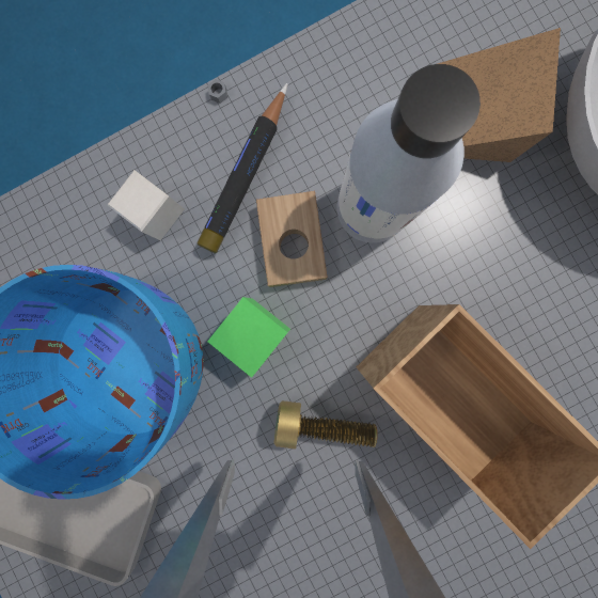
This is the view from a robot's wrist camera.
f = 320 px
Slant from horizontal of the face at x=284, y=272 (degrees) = 0
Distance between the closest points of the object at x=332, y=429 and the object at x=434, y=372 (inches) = 0.7
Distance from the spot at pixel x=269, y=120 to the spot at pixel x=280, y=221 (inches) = 2.9
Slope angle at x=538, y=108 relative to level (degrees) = 29
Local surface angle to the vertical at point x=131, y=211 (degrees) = 90
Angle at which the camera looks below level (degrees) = 88
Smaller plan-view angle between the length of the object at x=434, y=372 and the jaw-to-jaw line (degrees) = 45
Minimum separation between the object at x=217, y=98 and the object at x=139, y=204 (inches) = 3.2
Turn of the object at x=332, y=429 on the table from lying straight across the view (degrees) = 7
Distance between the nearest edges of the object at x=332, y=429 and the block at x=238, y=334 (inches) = 1.1
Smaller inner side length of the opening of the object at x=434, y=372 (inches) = 2.4
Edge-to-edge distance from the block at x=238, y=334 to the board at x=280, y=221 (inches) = 0.6
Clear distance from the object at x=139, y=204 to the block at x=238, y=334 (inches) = 3.3
